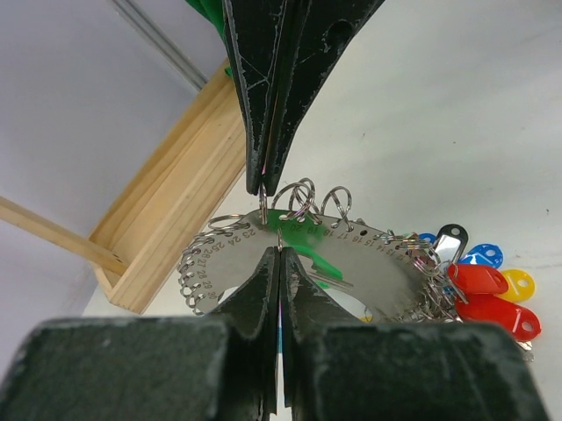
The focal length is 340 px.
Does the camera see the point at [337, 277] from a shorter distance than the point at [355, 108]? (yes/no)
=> yes
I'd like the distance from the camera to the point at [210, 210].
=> That's 19.5 in.
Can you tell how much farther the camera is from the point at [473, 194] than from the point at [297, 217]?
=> The point at [473, 194] sits 4.4 in further back.
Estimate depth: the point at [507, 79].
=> 12.6 in.
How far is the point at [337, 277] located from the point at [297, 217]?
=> 2.3 in or so.
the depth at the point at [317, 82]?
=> About 4.5 in.
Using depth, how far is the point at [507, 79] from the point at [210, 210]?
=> Estimated: 15.1 in.
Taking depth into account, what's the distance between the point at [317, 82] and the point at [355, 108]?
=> About 13.5 in apart.
